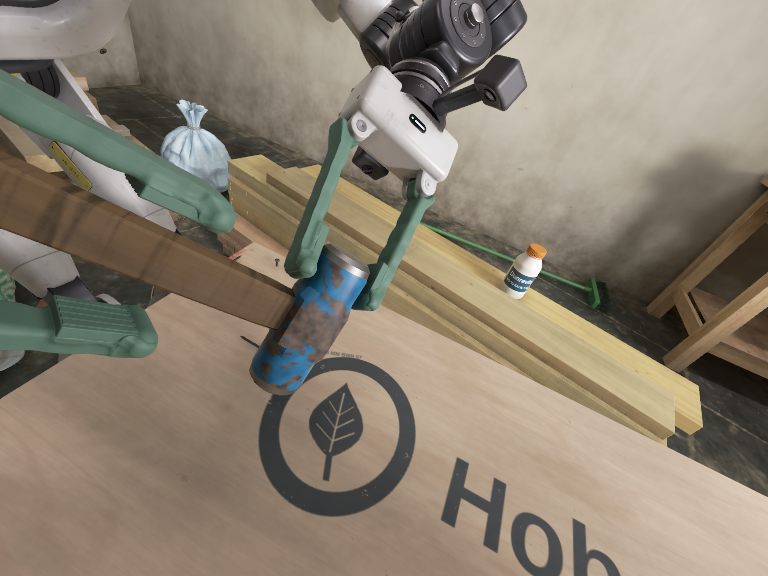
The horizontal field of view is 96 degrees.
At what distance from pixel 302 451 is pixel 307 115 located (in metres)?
2.570

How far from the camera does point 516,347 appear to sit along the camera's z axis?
1068 mm

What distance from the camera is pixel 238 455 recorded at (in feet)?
1.068

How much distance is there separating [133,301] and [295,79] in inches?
72.78

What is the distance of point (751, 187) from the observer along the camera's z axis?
1.724m

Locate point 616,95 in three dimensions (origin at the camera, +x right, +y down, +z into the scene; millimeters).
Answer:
(1172, -970, 1744)

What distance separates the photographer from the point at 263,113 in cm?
258.6

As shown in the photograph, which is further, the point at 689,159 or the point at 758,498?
the point at 689,159

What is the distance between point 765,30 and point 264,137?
2819mm

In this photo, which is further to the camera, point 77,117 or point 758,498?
point 758,498

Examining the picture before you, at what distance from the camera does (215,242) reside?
64.48 inches

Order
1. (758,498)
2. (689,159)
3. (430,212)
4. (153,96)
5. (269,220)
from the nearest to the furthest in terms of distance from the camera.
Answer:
1. (758,498)
2. (269,220)
3. (689,159)
4. (430,212)
5. (153,96)

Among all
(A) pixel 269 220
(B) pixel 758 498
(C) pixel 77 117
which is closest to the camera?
(C) pixel 77 117

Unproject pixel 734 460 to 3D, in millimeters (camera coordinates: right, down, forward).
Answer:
(1442, 710, 1424)

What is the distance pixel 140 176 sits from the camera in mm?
136

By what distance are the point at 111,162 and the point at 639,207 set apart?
2.429m

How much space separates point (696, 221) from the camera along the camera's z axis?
1.886 m

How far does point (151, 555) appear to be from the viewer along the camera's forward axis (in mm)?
260

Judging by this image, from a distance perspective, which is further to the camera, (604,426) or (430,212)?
(430,212)

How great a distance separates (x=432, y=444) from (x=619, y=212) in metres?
2.178

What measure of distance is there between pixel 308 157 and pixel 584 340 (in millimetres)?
2245

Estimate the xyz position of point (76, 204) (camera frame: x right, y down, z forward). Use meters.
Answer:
(-0.163, -0.044, 0.184)

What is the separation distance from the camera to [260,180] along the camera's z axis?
1.450 metres
